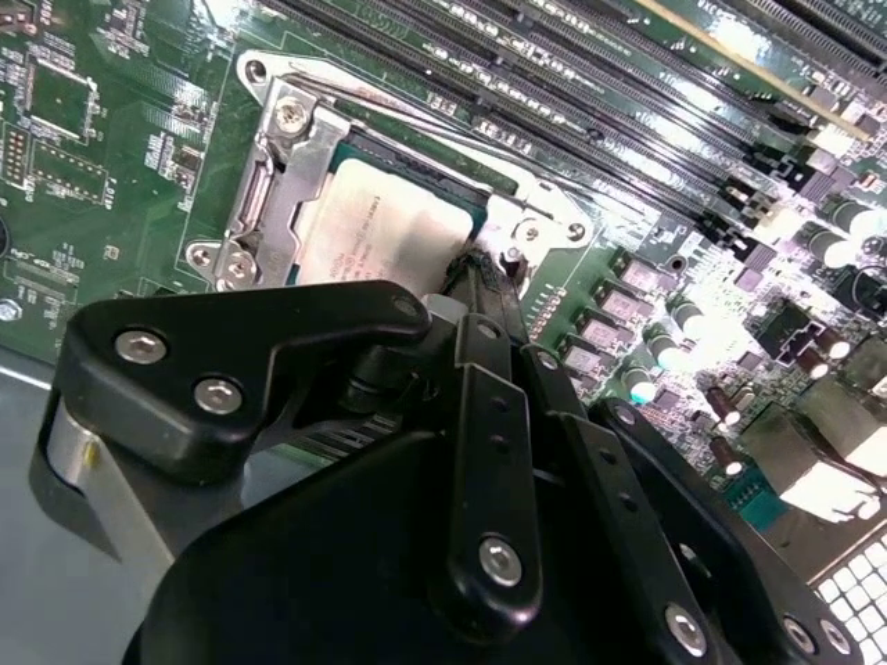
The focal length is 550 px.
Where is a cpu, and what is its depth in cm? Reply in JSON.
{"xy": [376, 229], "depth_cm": 14.9}
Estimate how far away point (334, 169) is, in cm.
14.4
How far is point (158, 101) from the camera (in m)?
0.143
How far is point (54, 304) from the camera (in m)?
0.174
